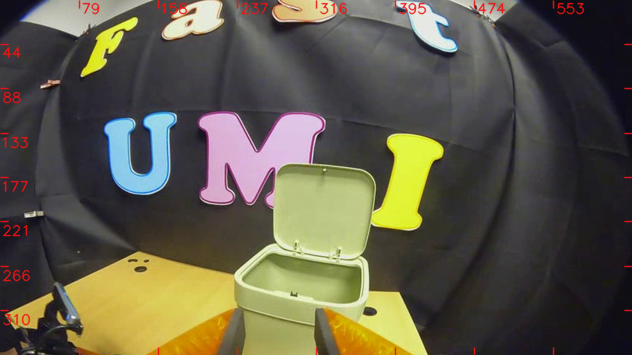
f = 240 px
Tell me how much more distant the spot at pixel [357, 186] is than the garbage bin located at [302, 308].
17 centimeters
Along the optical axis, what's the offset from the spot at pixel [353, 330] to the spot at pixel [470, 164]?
50 centimeters
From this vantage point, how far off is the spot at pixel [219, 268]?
75 centimeters
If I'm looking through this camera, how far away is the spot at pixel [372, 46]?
58 centimeters
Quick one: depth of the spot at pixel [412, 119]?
60 centimeters
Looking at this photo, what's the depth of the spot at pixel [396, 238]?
67 centimeters
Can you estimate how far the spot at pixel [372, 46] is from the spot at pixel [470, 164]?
47 centimeters
